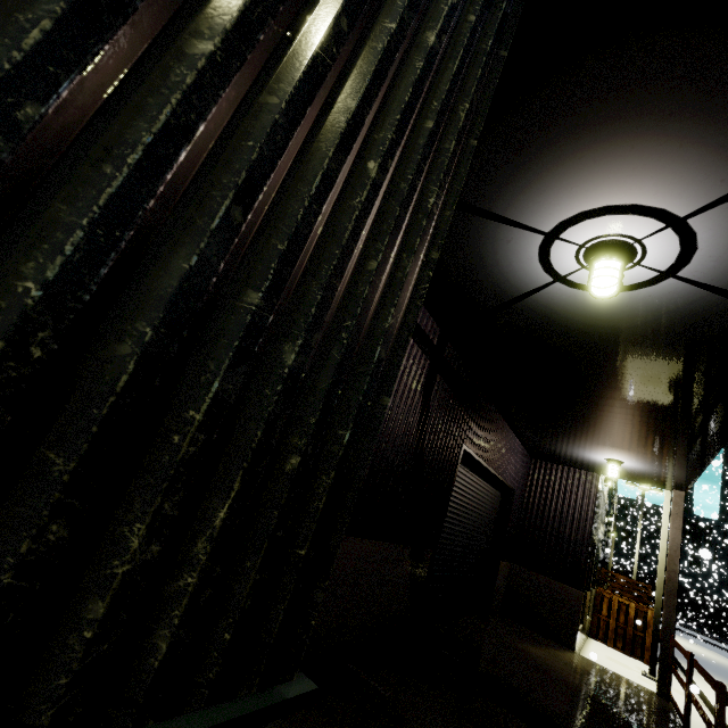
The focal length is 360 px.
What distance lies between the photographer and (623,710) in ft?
22.3

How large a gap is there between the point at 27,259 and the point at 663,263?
438cm

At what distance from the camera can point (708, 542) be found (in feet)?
182

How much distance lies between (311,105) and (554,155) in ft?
8.63

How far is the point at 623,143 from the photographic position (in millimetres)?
2555

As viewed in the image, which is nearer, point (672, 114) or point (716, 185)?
point (672, 114)

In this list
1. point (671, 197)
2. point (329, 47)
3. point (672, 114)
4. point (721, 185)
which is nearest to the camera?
point (329, 47)

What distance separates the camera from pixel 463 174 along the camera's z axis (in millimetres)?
1661

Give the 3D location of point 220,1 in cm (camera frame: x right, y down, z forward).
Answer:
(-28, -72, 72)

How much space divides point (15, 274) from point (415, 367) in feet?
17.0

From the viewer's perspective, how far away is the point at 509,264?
407 centimetres

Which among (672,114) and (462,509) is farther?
(462,509)

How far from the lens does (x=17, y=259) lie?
53 cm

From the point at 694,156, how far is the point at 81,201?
11.5 ft

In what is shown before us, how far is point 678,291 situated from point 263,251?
14.3 feet

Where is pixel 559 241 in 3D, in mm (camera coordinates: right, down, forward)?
(1898, -1190, 3541)

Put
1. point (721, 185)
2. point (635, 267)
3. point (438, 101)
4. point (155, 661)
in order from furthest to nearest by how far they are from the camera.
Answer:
point (635, 267), point (721, 185), point (438, 101), point (155, 661)

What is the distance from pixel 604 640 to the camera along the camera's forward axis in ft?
51.0

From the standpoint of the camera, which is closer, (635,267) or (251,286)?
(251,286)

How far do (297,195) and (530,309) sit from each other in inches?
176

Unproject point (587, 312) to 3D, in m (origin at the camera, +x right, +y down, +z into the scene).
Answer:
(2.68, -0.62, 4.37)

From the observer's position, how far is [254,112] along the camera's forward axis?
802 millimetres

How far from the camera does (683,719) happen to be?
6965 millimetres
